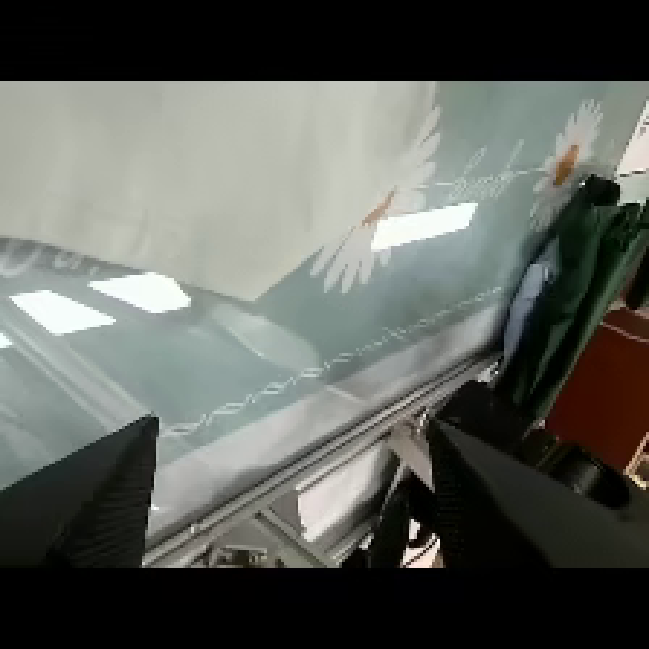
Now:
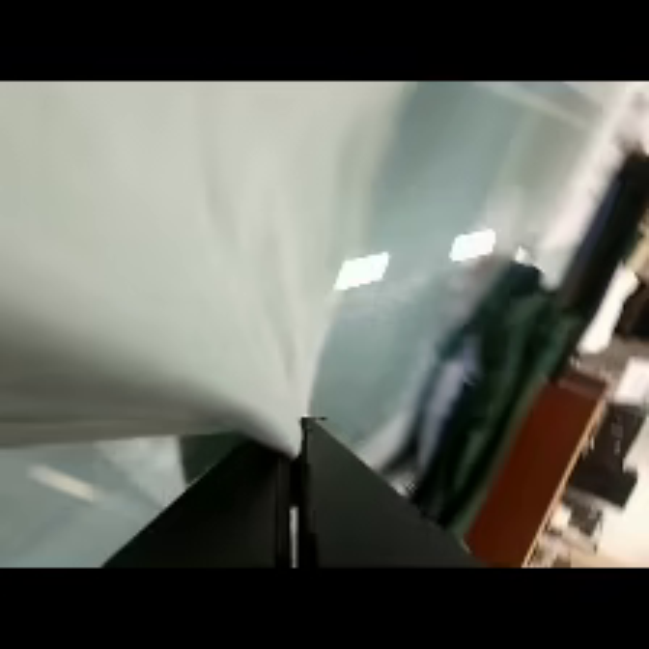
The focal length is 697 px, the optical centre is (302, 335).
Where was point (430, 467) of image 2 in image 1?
[513, 357]
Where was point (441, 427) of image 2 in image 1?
[523, 321]
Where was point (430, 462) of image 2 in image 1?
[514, 352]
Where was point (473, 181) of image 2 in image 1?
[556, 100]
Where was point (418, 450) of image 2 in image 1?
[504, 344]
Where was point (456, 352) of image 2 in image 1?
[538, 254]
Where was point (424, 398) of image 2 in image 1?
[509, 294]
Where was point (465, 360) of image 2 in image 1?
[545, 262]
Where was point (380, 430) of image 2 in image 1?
[471, 315]
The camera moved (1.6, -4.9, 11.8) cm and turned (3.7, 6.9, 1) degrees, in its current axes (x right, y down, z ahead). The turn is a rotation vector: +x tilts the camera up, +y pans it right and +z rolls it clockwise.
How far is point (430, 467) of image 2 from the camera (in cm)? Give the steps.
In image 1: (513, 357)
Lens distortion: small
Corrected for the turn = (513, 357) rotated by (-3.7, -6.9, -1) degrees = (426, 398)
Shift in y = 398 - 467 = -69 px
Pixels from centre = 398 - 335 = 63 px
Depth = (focal length * move down - pixels from centre * move ahead) / shift = (697 * (-4.9) - 63 * 11.8) / (-69) = (-3415.3 - 743.4) / (-69) = -4158.7 / (-69) = 60.3 cm
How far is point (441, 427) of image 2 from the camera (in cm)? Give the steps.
In image 1: (523, 321)
Lens distortion: small
Corrected for the turn = (523, 321) rotated by (-3.7, -6.9, -1) degrees = (434, 363)
Shift in y = 363 - 427 = -64 px
Pixels from centre = 363 - 335 = 28 px
Depth = (focal length * move down - pixels from centre * move ahead) / shift = (697 * (-4.9) - 28 * 11.8) / (-64) = (-3415.3 - 330.4) / (-64) = -3745.7 / (-64) = 58.5 cm
